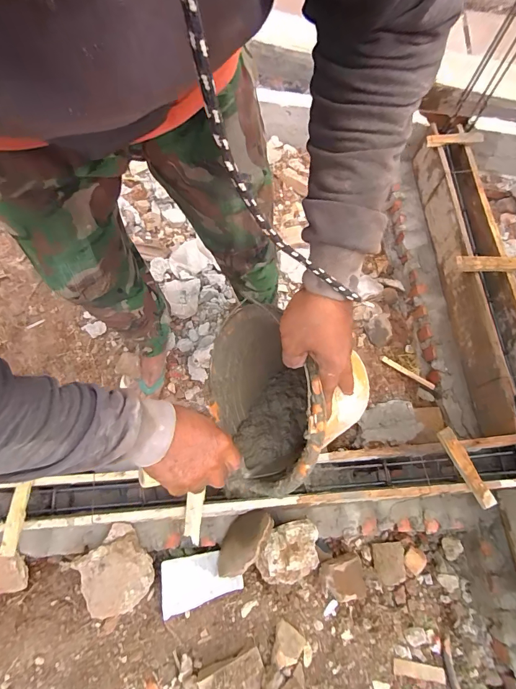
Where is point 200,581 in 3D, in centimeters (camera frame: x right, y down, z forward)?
(-14.3, 59.0, 90.2)

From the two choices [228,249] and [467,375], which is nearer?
[228,249]

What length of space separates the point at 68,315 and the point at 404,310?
112.2 centimetres

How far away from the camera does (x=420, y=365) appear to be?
121.7 centimetres

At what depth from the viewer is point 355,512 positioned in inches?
38.87

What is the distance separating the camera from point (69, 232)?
0.56 meters

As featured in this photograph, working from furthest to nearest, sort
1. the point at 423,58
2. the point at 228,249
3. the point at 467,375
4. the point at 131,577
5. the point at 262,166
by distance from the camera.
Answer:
the point at 467,375
the point at 131,577
the point at 228,249
the point at 262,166
the point at 423,58

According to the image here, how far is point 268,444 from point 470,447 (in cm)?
64.0

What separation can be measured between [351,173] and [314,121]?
80mm

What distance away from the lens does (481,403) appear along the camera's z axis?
1063mm

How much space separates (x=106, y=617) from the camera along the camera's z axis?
0.87 metres

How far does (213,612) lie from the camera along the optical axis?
0.92m

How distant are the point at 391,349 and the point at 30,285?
1152 millimetres

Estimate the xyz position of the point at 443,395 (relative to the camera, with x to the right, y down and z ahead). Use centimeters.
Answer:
(58.8, 16.2, 114.8)

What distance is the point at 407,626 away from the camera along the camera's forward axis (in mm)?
933

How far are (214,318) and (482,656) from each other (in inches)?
45.61

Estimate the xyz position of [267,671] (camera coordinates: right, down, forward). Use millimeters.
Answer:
(22, 739, 819)

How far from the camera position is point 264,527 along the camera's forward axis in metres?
0.88

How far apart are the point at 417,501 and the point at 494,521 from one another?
8.08 inches

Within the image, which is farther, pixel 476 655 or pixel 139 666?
pixel 476 655

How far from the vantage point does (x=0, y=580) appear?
3.014 feet

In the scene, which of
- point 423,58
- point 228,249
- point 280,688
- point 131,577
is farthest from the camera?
point 131,577
